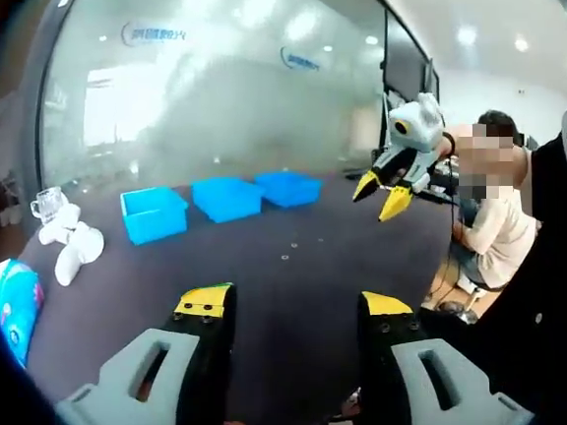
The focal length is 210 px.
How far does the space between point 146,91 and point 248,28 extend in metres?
0.45

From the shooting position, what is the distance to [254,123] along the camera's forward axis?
0.75m

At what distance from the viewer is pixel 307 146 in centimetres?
97.1

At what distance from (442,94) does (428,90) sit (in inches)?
106.20

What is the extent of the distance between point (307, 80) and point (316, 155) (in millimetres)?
389

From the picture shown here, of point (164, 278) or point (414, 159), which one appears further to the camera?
point (414, 159)

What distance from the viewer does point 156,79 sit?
0.46 metres

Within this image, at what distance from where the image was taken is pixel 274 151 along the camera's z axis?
859 mm

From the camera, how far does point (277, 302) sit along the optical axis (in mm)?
213

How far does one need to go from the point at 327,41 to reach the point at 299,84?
0.34 meters

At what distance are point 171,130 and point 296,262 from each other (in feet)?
1.90

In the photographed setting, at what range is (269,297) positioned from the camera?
8.65 inches

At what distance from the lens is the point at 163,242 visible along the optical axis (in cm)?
30.5

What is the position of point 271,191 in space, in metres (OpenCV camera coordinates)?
(-0.030, -0.052, 0.512)

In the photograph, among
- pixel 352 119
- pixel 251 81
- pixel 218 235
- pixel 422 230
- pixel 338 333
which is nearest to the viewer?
pixel 338 333

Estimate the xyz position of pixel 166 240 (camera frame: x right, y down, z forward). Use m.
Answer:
(-0.198, 0.050, 0.313)

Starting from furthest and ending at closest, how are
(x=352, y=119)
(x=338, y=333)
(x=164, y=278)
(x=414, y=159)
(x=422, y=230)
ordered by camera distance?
1. (x=352, y=119)
2. (x=422, y=230)
3. (x=414, y=159)
4. (x=164, y=278)
5. (x=338, y=333)

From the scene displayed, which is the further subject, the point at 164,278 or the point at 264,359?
the point at 164,278

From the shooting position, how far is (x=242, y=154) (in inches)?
30.42

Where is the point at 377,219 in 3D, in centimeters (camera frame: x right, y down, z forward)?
(21.2, 1.9, 43.9)

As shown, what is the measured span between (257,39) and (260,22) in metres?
0.09

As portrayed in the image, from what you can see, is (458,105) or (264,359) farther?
(458,105)

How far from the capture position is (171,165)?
2.012 ft
